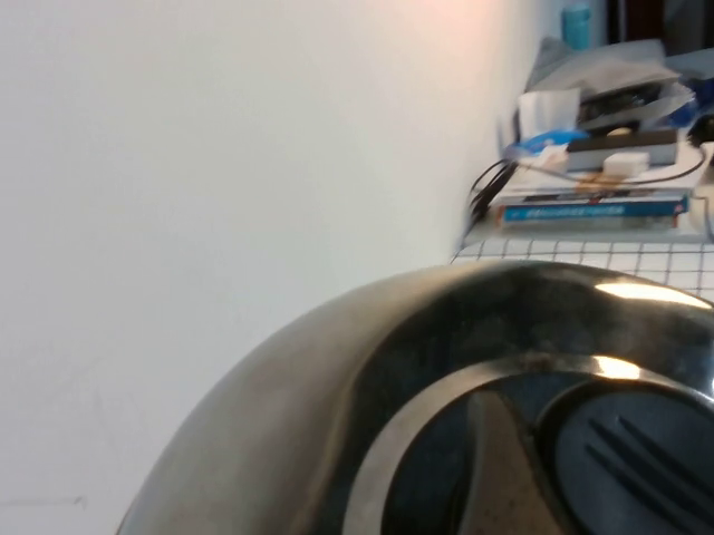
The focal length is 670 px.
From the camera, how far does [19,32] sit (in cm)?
40.7

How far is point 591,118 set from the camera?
2296 millimetres

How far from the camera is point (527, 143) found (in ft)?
6.573

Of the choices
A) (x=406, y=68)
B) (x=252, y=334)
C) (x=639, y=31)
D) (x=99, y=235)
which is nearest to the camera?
(x=99, y=235)

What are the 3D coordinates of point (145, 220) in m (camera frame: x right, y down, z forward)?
(-0.156, -0.043, 0.510)

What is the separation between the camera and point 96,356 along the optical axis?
18.29 inches

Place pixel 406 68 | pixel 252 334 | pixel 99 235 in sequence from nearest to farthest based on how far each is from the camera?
pixel 99 235, pixel 252 334, pixel 406 68

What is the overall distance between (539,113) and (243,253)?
5.564ft

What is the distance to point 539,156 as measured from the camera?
1824 mm

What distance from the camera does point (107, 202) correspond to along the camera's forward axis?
0.475 m

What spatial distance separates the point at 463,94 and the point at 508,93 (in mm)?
610

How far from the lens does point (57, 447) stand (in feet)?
1.414

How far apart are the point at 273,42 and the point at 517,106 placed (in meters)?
1.599

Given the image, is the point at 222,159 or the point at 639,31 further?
the point at 639,31

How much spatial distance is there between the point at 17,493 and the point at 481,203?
4.365 ft

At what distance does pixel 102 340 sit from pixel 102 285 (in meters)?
0.038

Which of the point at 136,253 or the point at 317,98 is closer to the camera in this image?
the point at 136,253

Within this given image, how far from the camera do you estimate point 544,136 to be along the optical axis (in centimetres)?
203.4

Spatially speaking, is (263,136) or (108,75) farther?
(263,136)

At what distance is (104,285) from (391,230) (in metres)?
0.595

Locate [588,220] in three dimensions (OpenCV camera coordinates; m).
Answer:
(0.493, -0.119, 1.416)

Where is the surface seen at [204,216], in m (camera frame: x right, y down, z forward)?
(-0.127, -0.051, 0.578)

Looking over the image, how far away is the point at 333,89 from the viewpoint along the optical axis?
0.834 meters
